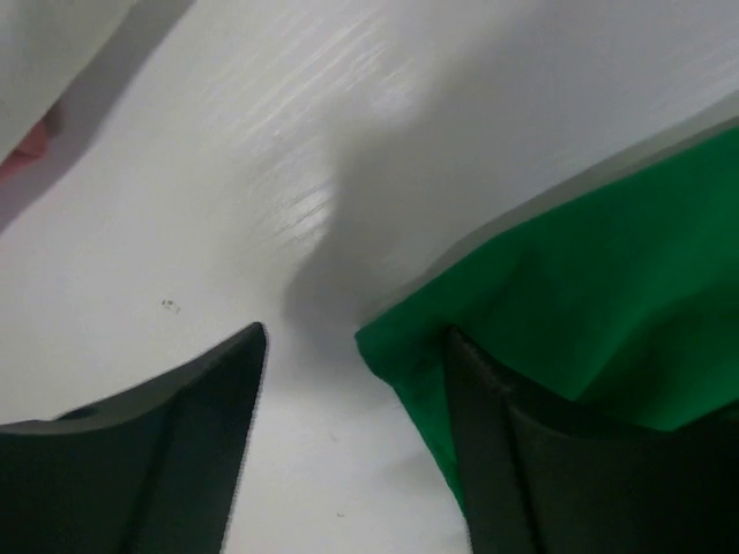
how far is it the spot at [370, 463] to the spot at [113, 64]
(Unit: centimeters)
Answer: 16.8
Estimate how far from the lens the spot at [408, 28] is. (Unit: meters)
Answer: 0.120
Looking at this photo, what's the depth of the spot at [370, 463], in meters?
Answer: 0.183
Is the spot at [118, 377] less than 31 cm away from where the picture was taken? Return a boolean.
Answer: True
